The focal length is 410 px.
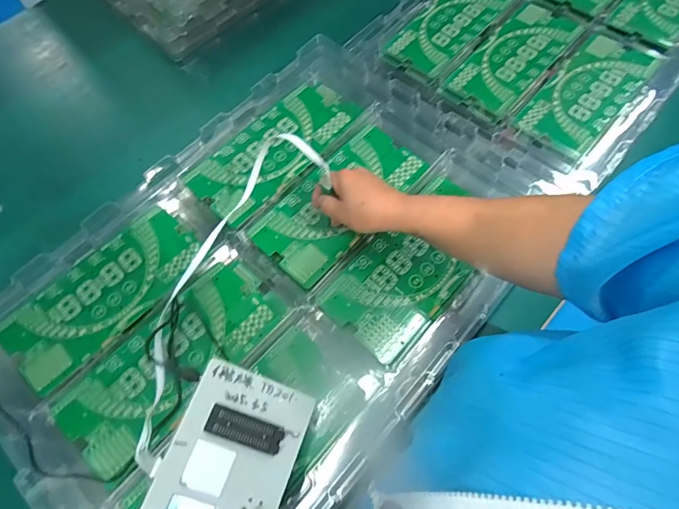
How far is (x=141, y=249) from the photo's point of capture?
528 mm

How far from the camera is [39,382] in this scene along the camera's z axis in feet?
1.484

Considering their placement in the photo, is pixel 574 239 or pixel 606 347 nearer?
pixel 606 347

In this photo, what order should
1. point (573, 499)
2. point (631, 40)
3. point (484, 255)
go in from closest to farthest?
point (573, 499) → point (484, 255) → point (631, 40)

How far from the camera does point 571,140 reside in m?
0.590

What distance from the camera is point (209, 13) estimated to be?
2.466 feet

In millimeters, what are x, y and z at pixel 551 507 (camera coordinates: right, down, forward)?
(85, 102, 165)

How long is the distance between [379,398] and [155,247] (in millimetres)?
338

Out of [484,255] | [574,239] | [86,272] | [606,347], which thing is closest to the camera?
[606,347]

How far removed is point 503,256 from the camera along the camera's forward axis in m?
0.361

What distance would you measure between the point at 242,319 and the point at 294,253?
0.336ft

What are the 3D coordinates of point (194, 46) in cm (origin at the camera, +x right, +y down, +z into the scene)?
(-27.5, -39.4, 77.8)

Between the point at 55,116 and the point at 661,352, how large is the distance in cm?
99.6

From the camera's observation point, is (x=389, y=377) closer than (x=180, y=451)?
No

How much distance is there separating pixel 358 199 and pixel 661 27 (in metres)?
0.628

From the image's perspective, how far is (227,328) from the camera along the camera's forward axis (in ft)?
1.581

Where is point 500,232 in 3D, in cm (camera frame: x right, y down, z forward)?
(13.9, -1.9, 35.5)

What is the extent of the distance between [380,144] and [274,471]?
0.424m

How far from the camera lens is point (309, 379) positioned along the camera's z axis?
1.508 feet

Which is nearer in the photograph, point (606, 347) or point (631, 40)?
point (606, 347)

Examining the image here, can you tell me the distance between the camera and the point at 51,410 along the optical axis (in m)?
0.442

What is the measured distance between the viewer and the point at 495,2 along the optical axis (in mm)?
704

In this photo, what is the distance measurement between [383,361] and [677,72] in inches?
24.46
